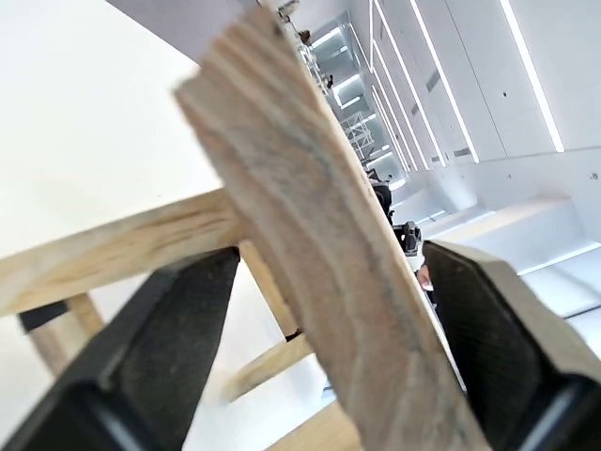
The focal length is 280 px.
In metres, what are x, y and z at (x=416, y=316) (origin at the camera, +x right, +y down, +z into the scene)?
(0.025, 0.018, 0.067)

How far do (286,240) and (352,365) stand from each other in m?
0.036

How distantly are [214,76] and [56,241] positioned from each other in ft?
0.252

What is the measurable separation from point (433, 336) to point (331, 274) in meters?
0.028

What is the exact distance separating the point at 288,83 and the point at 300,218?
0.038 meters

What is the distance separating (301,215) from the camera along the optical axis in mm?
74

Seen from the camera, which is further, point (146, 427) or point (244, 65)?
point (244, 65)

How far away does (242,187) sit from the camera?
7.6 cm

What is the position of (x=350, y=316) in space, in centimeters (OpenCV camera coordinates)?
(1.0, 1.9, 7.1)

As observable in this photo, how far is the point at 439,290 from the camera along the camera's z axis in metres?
0.089

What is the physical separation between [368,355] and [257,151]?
2.34 inches

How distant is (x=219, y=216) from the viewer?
89 mm

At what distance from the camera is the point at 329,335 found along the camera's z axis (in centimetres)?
7.3

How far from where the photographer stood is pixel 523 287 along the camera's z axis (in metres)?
0.063

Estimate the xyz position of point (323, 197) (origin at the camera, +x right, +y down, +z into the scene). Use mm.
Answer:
(3, -11, 73)

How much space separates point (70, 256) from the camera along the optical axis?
0.314 ft

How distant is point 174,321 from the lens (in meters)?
0.065

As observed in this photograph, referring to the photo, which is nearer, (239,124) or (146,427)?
(146,427)

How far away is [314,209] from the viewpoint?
0.241ft

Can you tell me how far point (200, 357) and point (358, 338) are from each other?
45 millimetres

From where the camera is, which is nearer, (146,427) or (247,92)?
(146,427)
